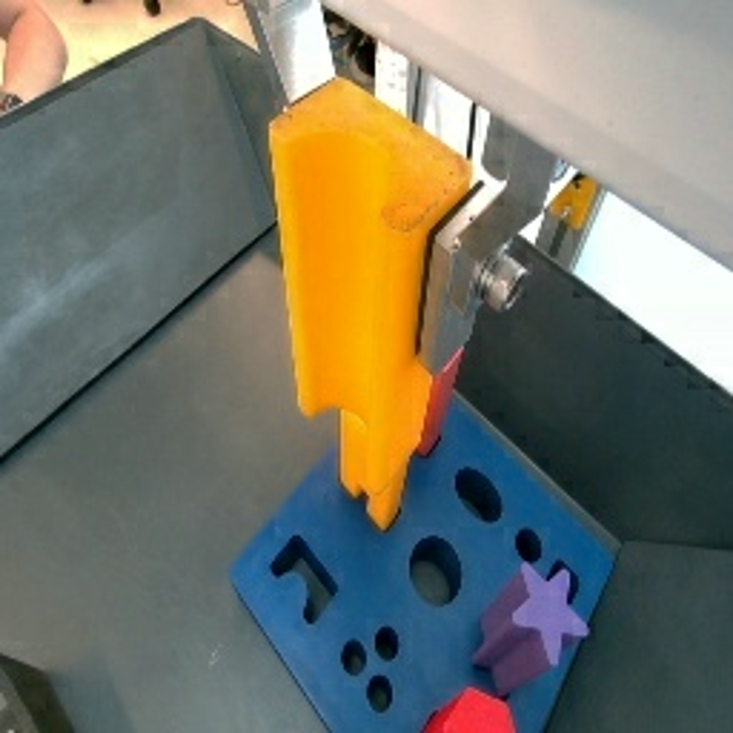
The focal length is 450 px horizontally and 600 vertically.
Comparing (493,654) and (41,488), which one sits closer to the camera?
(493,654)

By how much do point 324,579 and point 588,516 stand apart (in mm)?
265

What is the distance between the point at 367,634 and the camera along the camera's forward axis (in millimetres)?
341

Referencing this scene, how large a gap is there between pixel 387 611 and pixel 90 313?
0.390 meters

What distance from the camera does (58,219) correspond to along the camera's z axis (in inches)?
18.49

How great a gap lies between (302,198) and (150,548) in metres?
0.372

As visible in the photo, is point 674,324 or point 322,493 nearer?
point 322,493

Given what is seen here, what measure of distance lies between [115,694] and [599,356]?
458 millimetres

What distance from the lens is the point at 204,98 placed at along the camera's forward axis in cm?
55.4

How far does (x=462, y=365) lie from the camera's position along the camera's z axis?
19.18 inches

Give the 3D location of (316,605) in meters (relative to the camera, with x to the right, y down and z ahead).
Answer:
(-0.036, 0.157, 0.390)

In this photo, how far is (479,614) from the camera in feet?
1.153

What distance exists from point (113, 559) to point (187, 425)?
0.383 feet

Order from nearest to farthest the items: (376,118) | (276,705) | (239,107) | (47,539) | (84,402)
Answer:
(376,118) < (276,705) < (47,539) < (84,402) < (239,107)

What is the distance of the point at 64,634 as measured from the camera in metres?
0.379

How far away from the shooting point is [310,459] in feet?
1.506

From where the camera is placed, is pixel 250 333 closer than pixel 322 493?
No

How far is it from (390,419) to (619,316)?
0.296 m

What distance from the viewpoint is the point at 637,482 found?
39.8 cm

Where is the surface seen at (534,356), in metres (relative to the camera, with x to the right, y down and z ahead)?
(0.168, -0.007, 0.427)

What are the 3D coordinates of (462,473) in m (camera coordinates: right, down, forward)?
(0.097, 0.075, 0.414)

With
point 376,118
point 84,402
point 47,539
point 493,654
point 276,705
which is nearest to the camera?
point 376,118

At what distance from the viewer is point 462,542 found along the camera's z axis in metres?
0.376
